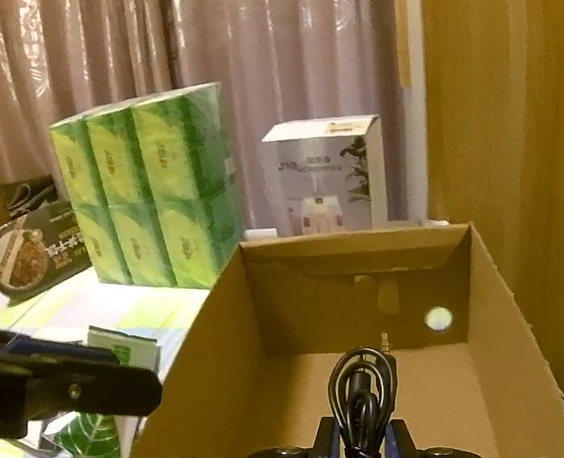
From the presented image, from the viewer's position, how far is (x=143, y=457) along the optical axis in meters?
0.210

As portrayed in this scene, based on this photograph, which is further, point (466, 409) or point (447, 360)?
point (447, 360)

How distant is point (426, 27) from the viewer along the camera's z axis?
24.00 inches

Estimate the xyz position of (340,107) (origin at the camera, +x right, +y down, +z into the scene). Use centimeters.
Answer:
(17.1, -38.6, 144.8)

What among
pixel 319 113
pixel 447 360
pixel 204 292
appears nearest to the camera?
pixel 447 360

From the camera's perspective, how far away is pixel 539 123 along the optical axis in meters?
0.620

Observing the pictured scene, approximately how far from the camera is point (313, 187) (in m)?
0.586

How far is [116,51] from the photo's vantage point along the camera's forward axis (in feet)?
4.906

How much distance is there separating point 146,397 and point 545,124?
659mm

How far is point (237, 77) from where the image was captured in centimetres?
152.5

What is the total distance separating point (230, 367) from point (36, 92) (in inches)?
67.55

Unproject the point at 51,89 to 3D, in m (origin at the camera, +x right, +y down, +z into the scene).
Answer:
(-0.896, -0.566, 1.618)

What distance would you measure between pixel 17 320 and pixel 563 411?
0.719 m

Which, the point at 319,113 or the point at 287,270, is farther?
the point at 319,113

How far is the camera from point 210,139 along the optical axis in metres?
0.564

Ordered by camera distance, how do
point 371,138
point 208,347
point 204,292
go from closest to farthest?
point 208,347, point 371,138, point 204,292

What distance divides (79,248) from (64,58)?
3.832ft

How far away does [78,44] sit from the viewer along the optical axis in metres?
1.511

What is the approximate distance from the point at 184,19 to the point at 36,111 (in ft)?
2.353

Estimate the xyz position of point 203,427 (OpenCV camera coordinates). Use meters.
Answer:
(-0.055, 0.128, 0.289)

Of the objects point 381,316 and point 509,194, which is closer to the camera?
point 381,316

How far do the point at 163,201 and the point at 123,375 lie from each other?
0.420 meters

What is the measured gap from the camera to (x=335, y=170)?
1.859ft
